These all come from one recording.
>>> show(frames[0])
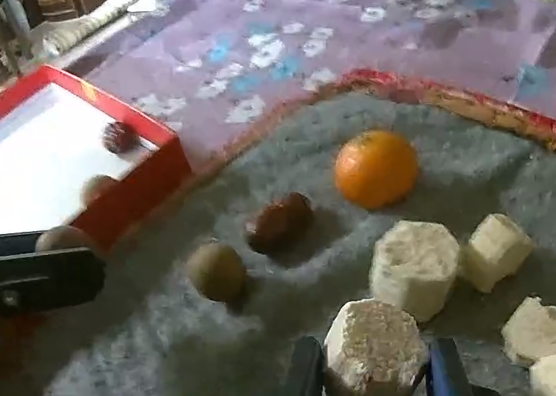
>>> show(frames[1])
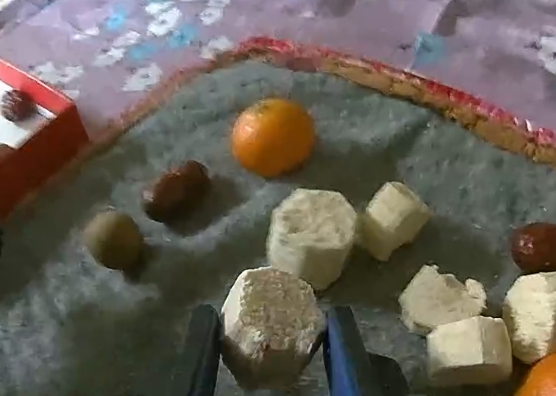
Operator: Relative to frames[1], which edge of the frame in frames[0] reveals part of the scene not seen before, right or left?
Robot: left
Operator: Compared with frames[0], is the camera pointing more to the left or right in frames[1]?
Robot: right
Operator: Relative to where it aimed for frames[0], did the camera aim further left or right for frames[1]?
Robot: right
